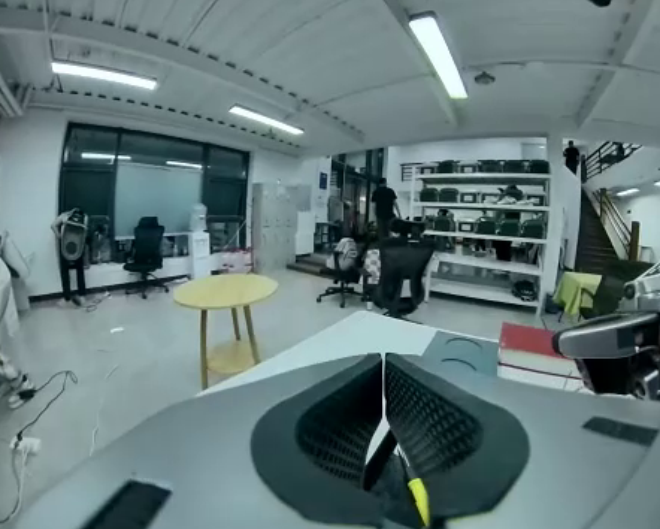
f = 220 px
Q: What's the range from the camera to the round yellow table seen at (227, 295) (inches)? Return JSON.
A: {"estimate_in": 48.1}
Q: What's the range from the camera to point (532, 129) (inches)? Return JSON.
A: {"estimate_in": 82.2}
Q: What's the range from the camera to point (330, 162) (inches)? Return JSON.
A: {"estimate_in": 217.7}
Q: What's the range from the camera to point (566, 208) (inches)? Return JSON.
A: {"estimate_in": 118.1}
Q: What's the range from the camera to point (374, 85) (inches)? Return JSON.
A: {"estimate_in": 92.0}
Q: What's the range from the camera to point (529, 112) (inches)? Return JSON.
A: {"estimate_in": 77.5}
